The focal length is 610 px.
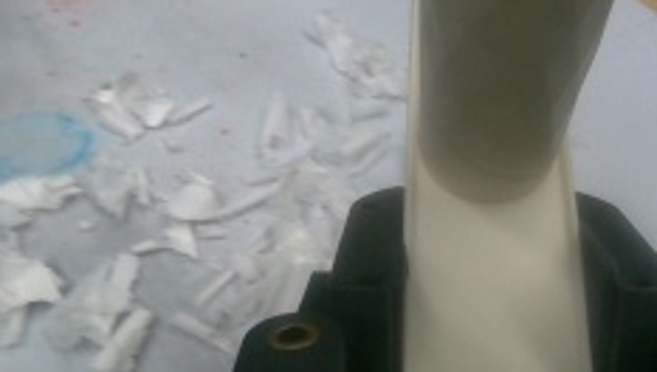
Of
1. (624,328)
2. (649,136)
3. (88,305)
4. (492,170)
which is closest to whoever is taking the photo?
(624,328)

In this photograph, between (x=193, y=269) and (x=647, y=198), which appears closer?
(x=193, y=269)

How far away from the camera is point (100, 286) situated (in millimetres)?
256

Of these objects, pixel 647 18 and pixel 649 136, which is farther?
pixel 647 18

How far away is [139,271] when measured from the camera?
26.1cm

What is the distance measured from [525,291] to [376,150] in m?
0.230

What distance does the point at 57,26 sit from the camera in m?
0.373

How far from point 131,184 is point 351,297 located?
0.233 metres

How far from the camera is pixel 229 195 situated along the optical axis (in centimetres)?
28.9

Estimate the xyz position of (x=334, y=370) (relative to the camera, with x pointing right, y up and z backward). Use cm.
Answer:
(0.1, -2.1, -6.8)

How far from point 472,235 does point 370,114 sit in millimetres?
243

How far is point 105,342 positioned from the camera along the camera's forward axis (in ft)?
0.786

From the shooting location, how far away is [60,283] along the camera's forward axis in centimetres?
25.7

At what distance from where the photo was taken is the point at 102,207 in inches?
11.24

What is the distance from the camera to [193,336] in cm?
24.2

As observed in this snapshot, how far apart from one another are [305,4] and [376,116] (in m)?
0.110

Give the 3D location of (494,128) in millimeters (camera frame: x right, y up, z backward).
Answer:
(25, 9, -88)

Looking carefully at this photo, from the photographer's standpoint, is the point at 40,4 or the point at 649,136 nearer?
the point at 649,136

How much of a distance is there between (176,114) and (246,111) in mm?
34

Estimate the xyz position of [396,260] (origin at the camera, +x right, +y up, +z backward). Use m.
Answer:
(0.010, -0.011, -0.086)

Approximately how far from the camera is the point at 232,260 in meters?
0.265

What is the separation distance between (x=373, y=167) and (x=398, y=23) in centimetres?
12.7

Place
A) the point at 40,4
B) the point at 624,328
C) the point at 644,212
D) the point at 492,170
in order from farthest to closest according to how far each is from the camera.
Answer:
1. the point at 40,4
2. the point at 644,212
3. the point at 492,170
4. the point at 624,328
